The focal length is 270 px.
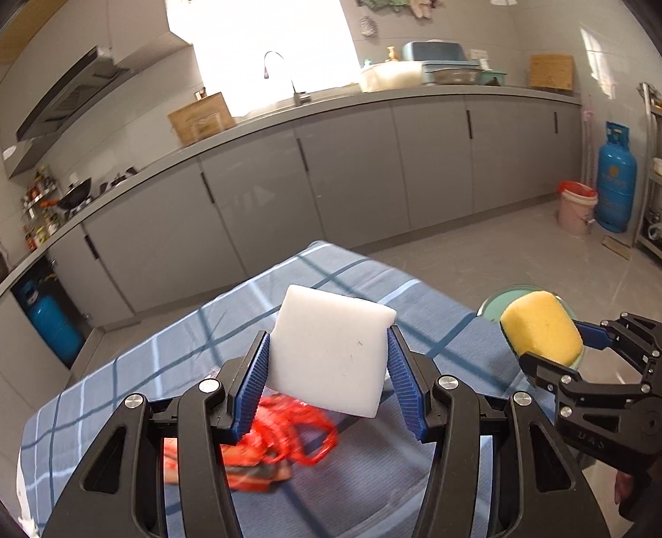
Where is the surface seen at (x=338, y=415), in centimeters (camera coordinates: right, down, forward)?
(0.8, 14.4, 23.3)

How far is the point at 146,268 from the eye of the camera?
1.163 m

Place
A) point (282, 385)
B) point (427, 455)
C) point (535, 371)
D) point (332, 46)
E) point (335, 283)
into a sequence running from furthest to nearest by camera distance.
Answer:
point (332, 46), point (335, 283), point (427, 455), point (535, 371), point (282, 385)

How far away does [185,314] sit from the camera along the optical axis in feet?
4.273

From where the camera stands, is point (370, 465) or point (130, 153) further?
point (130, 153)

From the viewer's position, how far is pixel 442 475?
0.137 ft

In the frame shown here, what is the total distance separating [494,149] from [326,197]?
94.8cm

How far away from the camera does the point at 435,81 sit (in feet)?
3.382

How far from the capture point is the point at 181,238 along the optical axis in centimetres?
112.1

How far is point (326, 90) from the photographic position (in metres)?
1.344

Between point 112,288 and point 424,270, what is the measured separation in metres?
1.703

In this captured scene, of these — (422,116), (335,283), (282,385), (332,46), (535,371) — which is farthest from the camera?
(332,46)

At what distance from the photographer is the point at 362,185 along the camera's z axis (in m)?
1.144

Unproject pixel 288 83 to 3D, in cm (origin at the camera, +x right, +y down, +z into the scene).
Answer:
(-24.2, -106.9, 125.4)

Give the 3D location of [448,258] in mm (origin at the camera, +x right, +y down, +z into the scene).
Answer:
(563, -48, 1186)

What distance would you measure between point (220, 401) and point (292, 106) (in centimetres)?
159.4

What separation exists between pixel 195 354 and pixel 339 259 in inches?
11.23

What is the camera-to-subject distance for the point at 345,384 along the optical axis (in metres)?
0.109

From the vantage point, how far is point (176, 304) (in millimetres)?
1316

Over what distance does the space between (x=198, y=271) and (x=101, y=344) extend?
40.33 inches

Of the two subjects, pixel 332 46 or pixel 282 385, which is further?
pixel 332 46

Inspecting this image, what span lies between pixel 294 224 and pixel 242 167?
1.152 feet

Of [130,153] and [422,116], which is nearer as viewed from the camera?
[422,116]
